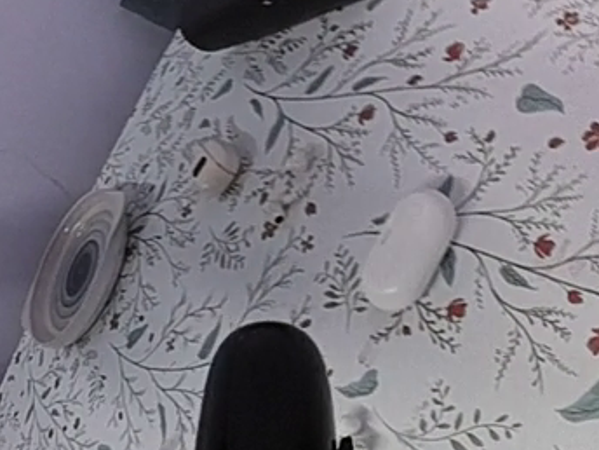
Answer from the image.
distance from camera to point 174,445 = 40 centimeters
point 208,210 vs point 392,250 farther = point 208,210
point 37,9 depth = 70 centimeters
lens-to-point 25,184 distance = 74 centimeters
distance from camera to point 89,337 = 56 centimeters
